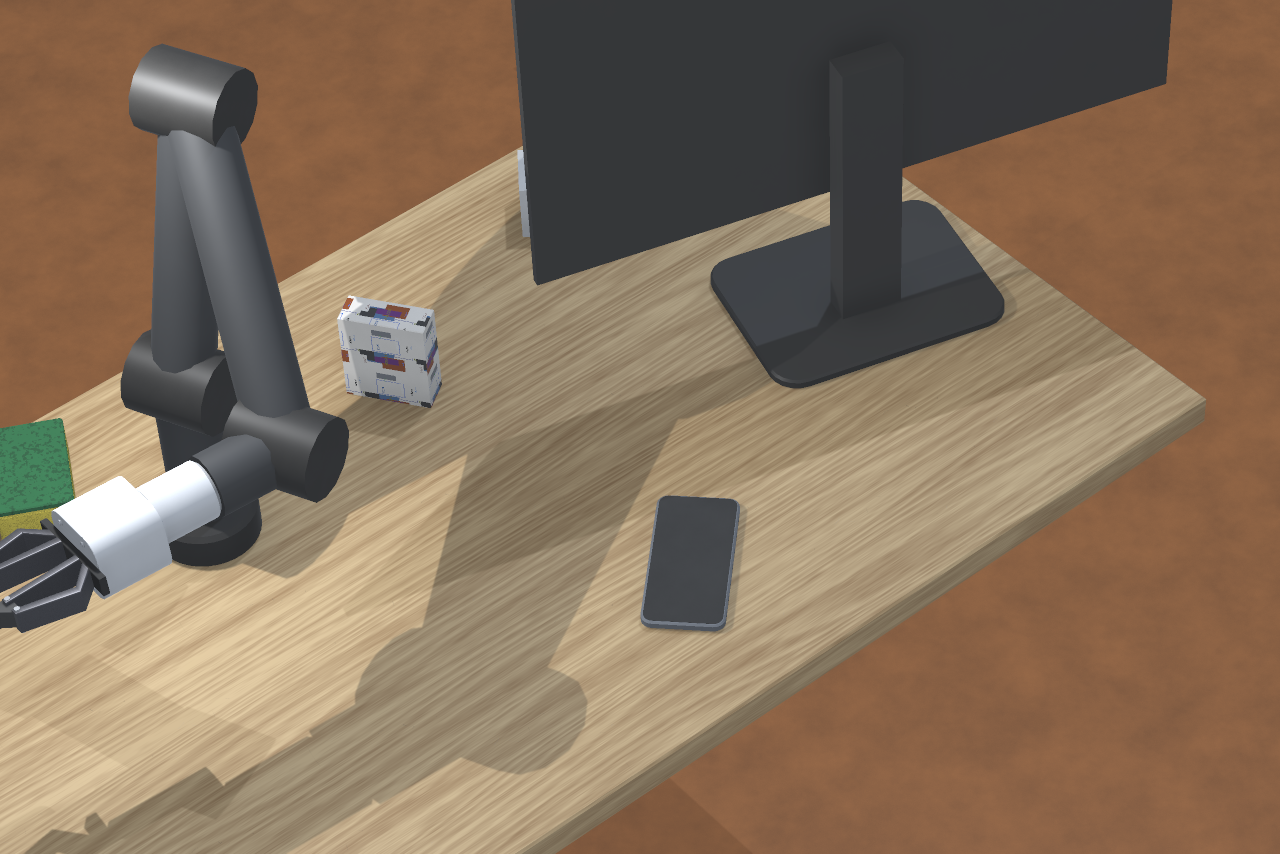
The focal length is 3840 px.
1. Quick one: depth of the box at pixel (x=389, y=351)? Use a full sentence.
Relative to the camera, the box at pixel (x=389, y=351) sits at a depth of 3.21 m.
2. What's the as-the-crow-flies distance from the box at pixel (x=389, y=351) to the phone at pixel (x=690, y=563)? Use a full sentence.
The vector from the box at pixel (x=389, y=351) to the phone at pixel (x=690, y=563) has a length of 0.32 m.
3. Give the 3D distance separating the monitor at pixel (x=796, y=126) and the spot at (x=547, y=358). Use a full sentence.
From the monitor at pixel (x=796, y=126) to the spot at (x=547, y=358) it is 0.31 m.
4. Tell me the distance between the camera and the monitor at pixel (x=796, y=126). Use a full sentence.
The range from the camera to the monitor at pixel (x=796, y=126) is 3.16 m.
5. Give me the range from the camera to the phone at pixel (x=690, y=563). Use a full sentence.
The distance from the camera to the phone at pixel (x=690, y=563) is 3.10 m.
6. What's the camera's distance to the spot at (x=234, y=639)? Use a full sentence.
Measured from the camera, the spot at (x=234, y=639) is 3.08 m away.
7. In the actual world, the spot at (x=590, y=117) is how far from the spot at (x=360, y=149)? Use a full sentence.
The straight-line distance between the spot at (x=590, y=117) and the spot at (x=360, y=149) is 1.72 m.
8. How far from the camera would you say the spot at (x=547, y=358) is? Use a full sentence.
The photo places the spot at (x=547, y=358) at a depth of 3.29 m.
